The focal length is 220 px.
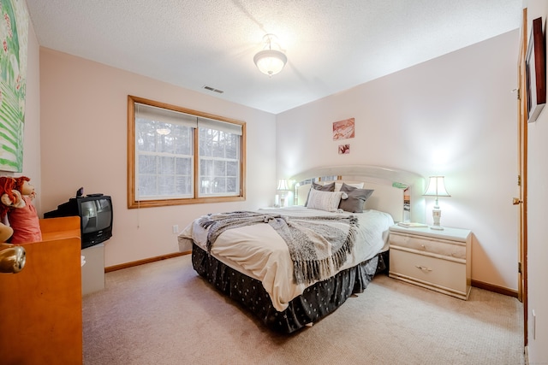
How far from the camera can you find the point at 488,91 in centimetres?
235

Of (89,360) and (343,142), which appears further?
(343,142)

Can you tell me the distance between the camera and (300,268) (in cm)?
157

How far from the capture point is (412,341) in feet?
5.18

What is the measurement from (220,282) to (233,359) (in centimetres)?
88

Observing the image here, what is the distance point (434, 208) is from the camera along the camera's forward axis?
8.50 ft

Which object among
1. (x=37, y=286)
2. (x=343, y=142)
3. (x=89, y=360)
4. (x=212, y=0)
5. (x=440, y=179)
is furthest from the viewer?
(x=343, y=142)

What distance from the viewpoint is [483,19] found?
81.6 inches

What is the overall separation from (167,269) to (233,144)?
244cm

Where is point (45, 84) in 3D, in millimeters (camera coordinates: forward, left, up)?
(2475, 2535, 1094)

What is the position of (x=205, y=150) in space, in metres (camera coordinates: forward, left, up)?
(3.95, 1.21, 0.58)

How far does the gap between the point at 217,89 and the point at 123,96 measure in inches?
51.5

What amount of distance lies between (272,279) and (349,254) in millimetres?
860

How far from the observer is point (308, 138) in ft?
14.0

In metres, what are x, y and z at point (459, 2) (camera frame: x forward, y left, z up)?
(1.89, -1.57, 1.52)

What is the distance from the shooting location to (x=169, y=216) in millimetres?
3428

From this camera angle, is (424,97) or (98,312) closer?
(98,312)

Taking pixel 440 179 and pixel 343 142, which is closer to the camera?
pixel 440 179

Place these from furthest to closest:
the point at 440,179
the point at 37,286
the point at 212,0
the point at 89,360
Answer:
1. the point at 440,179
2. the point at 212,0
3. the point at 89,360
4. the point at 37,286

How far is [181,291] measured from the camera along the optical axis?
2316 mm

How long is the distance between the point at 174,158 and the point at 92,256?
1.74m

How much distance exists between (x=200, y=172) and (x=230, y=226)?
2.03 meters

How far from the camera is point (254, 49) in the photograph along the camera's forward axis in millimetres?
2518
